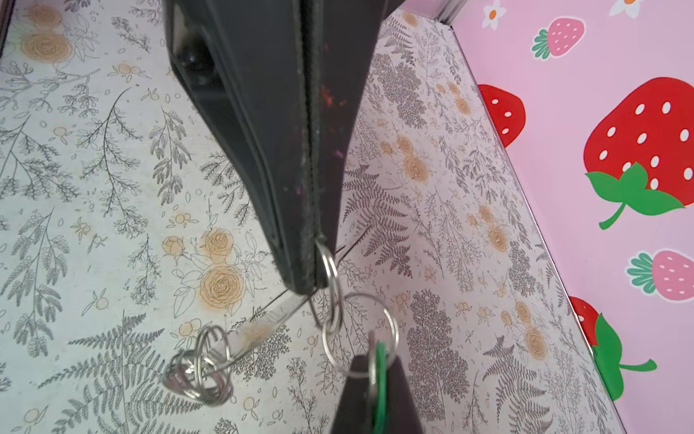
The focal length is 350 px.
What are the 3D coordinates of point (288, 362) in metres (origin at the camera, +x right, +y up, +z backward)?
(-0.054, -0.127, -0.351)

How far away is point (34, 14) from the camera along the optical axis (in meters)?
0.374

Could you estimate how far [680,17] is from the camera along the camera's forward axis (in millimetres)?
427

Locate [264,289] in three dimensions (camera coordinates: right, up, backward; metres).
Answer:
(-0.081, -0.066, -0.367)

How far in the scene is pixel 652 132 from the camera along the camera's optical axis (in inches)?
18.44

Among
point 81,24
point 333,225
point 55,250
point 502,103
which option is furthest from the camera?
point 502,103

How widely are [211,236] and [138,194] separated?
7.6 centimetres

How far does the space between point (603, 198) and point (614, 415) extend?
11.93 inches

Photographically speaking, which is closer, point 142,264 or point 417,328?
point 142,264

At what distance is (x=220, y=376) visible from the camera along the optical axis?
12.44 inches

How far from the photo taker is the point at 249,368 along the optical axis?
336 millimetres

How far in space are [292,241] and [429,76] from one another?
2.095 ft

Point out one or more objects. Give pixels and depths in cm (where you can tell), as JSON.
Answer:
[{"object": "green key tag", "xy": [381, 381], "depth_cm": 8.5}, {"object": "dangling keyring", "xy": [201, 368]}, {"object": "ring", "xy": [330, 276]}]

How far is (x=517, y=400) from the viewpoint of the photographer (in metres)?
0.445

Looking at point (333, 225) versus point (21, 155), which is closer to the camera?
point (333, 225)

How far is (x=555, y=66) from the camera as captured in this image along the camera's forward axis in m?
0.588

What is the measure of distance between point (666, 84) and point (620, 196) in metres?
0.166

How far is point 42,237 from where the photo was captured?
1.017ft
